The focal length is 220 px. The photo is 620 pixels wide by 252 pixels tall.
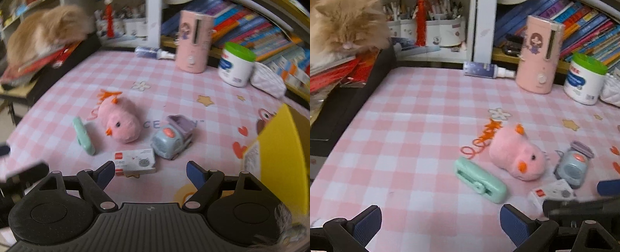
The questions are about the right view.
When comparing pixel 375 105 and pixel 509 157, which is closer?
pixel 509 157

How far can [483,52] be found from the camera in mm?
514

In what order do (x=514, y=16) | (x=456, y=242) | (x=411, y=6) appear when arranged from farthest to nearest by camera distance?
(x=411, y=6) > (x=514, y=16) > (x=456, y=242)

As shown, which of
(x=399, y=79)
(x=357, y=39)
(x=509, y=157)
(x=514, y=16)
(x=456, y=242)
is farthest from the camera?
(x=514, y=16)

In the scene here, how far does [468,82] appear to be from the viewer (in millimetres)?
486

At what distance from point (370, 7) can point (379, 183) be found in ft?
1.027

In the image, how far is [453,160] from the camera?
0.287 metres

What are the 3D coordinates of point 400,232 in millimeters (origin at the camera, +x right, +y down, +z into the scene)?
(-64, 107, 196)

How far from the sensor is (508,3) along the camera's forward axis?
0.480 metres

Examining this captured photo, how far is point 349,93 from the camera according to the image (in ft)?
1.162

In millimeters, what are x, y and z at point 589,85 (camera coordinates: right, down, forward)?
(290, -103, 444)

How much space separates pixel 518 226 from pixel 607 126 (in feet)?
1.398

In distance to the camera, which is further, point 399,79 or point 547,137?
point 399,79

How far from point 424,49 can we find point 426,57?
0.051 metres

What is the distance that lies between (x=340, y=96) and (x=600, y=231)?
1.329 ft

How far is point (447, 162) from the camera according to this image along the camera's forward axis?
28.3 centimetres

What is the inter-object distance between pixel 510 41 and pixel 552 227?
54.7cm

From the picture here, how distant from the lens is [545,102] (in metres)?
0.452

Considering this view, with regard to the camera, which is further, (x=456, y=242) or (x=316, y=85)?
(x=316, y=85)

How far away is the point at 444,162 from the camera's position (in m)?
0.282

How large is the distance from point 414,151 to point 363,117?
0.421 feet

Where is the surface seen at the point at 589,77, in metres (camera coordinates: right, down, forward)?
(0.286, -0.118, 0.436)

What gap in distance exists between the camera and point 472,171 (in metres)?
0.243
